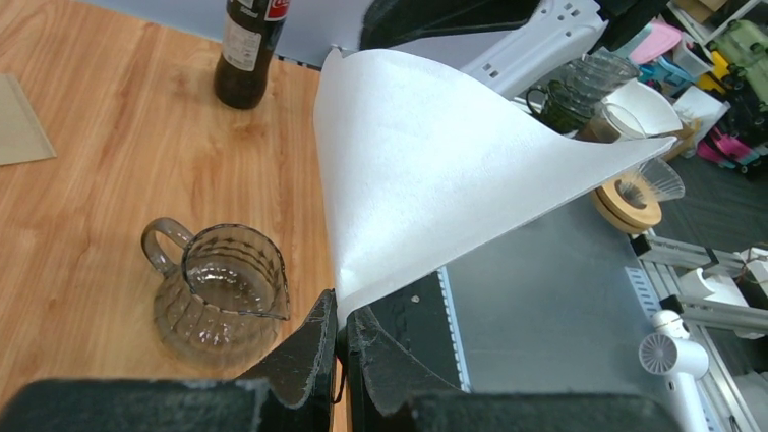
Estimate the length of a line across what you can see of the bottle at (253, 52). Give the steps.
Physical size: about 5.4 cm
Edge pixels: (223, 47), (271, 56)
Apparent size = sqrt((271 - 223)^2 + (56 - 47)^2) = 49 px
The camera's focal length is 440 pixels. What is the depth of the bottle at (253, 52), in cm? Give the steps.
Distance from the camera = focal length * physical size / apparent size = 440 * 5.4 / 49 = 48.5 cm
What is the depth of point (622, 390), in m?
0.534
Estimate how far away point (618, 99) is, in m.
0.687
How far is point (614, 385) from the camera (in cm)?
53.4
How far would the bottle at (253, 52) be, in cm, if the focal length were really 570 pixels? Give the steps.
Distance from the camera = focal length * physical size / apparent size = 570 * 5.4 / 49 = 62.8 cm
